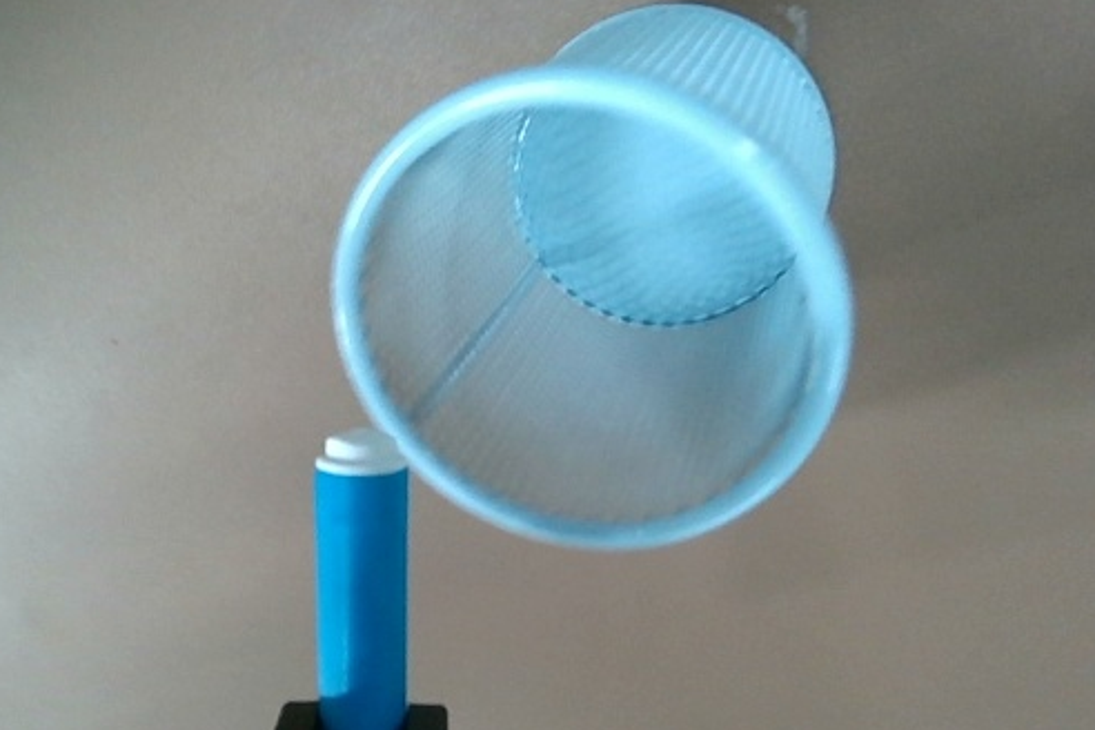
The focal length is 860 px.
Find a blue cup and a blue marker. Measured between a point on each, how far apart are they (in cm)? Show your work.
Blue cup: pixel (599, 330), depth: about 23.2 cm
Blue marker: pixel (361, 595), depth: about 13.3 cm
Difference across the image: about 7.8 cm
Depth difference = 23.2 - 13.3 = 9.9 cm
Distance = sqrt(difference across the image^2 + depth difference^2) = sqrt(7.8^2 + 9.9^2) = 12.6 cm
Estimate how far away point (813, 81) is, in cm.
19.3
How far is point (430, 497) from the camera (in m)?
0.32
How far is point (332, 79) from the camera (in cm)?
24.3
